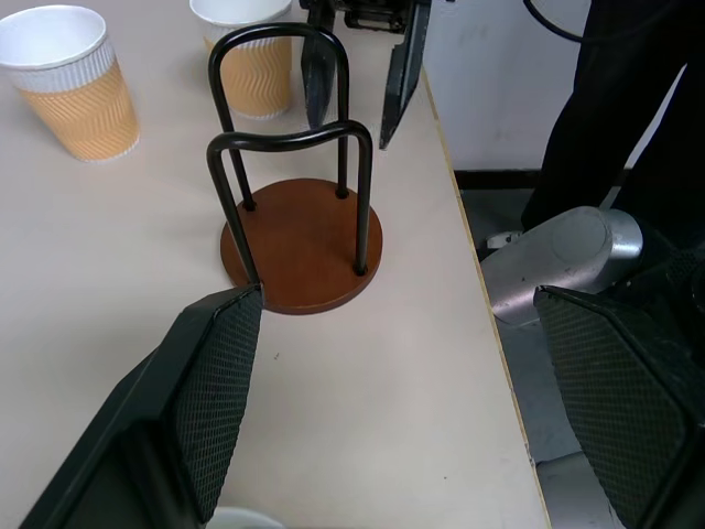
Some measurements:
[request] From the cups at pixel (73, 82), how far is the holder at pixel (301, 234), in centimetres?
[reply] The distance is about 18 cm.
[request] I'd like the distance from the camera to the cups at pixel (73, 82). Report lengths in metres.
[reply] It's 0.27 m away.
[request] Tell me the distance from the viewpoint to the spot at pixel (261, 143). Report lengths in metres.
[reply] The spot at pixel (261, 143) sits about 0.16 m away.
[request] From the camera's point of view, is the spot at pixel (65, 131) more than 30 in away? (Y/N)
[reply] N
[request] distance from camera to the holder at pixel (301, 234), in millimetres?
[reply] Somewhere near 286 mm.
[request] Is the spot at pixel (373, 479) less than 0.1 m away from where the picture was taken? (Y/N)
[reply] N
